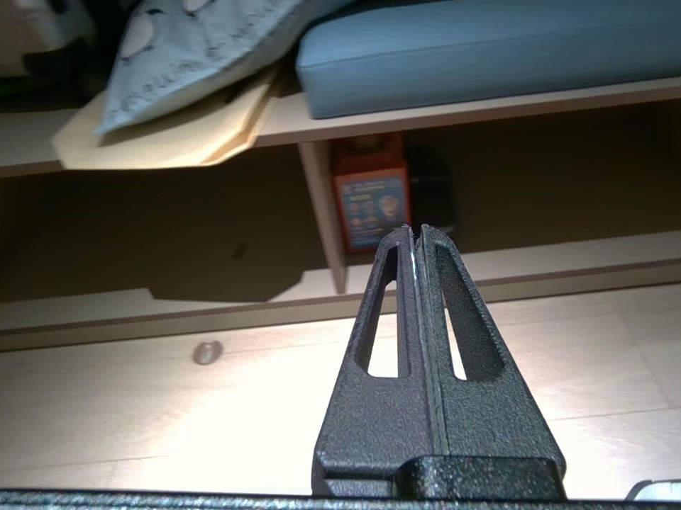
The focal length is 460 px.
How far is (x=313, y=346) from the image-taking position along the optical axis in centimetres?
91.7

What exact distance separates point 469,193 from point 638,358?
0.48 m

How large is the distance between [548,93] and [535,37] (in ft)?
0.26

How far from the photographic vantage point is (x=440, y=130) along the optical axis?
1239mm

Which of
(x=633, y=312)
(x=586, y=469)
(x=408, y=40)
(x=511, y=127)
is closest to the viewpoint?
(x=408, y=40)

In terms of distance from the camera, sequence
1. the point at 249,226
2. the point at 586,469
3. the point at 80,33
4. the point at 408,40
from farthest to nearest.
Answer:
1. the point at 249,226
2. the point at 80,33
3. the point at 586,469
4. the point at 408,40

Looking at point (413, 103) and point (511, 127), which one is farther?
point (511, 127)

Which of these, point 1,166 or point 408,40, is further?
point 1,166

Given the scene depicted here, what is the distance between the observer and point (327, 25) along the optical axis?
650mm

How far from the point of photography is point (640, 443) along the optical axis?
685mm

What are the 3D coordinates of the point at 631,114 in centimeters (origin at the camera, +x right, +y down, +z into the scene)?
(76.1, -36.9, 115.1)

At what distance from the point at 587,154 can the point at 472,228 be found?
385 mm

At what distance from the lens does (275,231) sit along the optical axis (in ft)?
3.47

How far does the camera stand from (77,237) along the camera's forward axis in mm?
1165

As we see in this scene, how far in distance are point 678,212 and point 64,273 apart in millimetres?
1332

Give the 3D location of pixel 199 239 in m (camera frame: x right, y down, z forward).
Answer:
(-0.319, -0.037, 1.082)

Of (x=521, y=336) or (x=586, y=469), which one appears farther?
(x=521, y=336)

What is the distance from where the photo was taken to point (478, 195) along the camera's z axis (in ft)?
3.39

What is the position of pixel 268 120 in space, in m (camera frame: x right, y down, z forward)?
(-0.102, -0.195, 0.681)

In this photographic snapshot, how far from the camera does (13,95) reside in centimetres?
85.9

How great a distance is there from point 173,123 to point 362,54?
0.989ft

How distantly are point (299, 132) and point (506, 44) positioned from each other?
0.30m

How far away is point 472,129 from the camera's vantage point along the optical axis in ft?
4.01
